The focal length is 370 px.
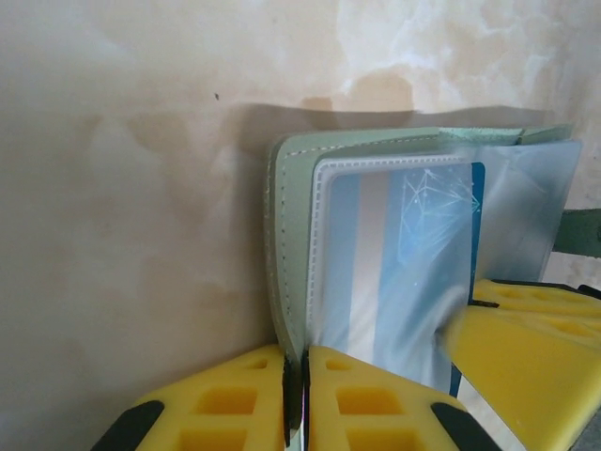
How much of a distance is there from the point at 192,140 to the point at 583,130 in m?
0.219

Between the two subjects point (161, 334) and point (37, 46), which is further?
point (161, 334)

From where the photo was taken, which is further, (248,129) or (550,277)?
(550,277)

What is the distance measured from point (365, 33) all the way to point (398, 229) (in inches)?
1.97

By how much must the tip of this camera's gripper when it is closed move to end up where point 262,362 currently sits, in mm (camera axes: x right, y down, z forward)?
(-8, -5, -13)

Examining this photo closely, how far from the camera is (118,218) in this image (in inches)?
2.49

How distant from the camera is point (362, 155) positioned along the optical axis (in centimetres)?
9.1

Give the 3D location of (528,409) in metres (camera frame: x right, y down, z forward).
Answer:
(0.062, 0.048, 0.096)

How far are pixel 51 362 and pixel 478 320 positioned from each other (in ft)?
0.365

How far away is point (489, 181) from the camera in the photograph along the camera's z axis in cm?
12.9

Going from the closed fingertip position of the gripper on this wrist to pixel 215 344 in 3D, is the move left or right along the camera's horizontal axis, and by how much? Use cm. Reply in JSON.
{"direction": "left", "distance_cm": 1.8}

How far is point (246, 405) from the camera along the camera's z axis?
2.77 inches

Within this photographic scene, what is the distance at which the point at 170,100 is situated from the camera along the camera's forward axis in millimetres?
64

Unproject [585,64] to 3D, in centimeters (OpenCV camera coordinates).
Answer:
(13.9, -7.8, 17.4)

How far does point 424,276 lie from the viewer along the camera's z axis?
4.42 inches

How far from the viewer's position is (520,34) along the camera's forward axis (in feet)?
0.429

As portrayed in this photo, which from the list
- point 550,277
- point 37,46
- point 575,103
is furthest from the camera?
point 550,277

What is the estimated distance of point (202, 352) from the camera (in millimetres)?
81

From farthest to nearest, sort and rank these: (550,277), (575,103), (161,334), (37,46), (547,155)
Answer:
(550,277) > (575,103) > (547,155) > (161,334) > (37,46)

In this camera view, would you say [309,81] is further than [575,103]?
No

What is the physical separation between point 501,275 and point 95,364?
0.152 metres

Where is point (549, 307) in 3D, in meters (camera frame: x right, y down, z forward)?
(0.084, 0.026, 0.120)

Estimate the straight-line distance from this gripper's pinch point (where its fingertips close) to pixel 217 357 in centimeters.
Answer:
2.2

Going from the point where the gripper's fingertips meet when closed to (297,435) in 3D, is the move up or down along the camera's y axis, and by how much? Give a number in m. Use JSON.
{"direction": "down", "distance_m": 0.022}

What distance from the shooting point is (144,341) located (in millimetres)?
72
